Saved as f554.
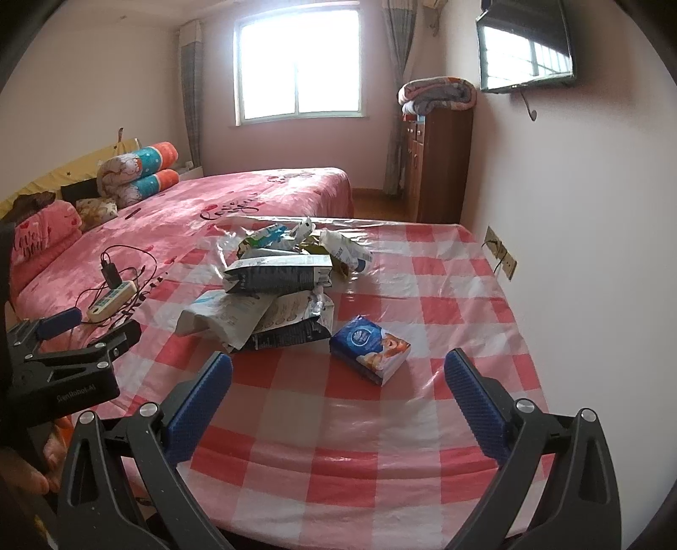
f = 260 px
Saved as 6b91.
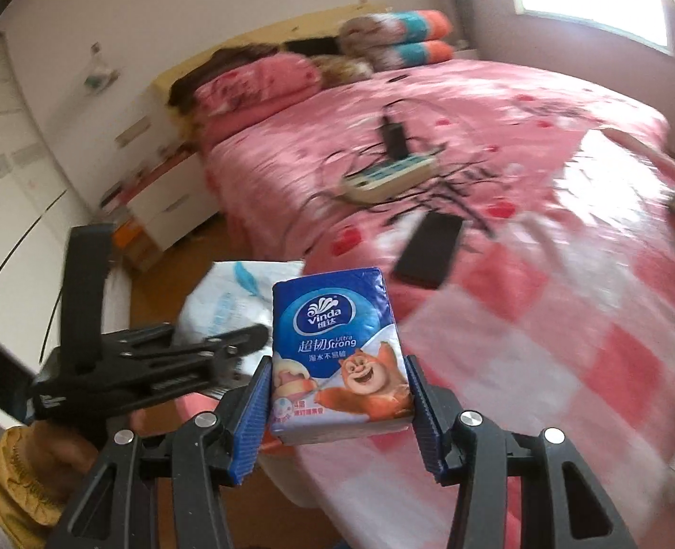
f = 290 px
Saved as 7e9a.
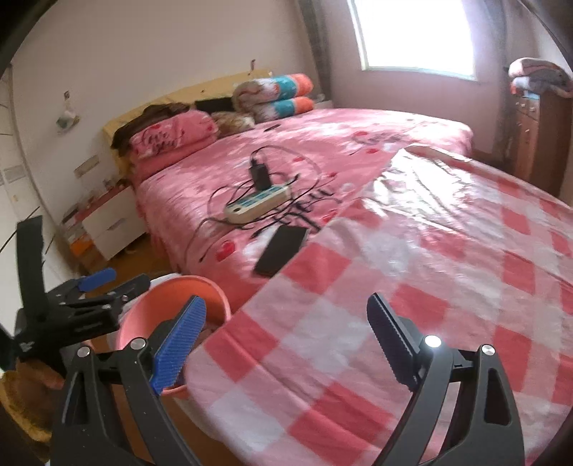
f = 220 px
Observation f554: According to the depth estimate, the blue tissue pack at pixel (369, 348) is 26.2 cm from the camera.
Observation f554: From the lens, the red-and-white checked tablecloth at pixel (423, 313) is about 33.8 cm away.
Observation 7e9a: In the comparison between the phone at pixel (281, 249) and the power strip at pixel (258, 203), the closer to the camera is the phone.
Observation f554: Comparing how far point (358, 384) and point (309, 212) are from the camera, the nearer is point (358, 384).
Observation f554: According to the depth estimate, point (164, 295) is 37.2 cm from the camera.
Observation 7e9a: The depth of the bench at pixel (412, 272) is 19.5 cm.
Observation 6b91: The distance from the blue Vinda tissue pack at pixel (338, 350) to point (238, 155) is 103.7 cm.
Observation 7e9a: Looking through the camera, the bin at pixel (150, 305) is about 33.5 cm away.
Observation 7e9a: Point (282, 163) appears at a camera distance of 79.0 cm.
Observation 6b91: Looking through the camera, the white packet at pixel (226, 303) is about 21.8 cm away.
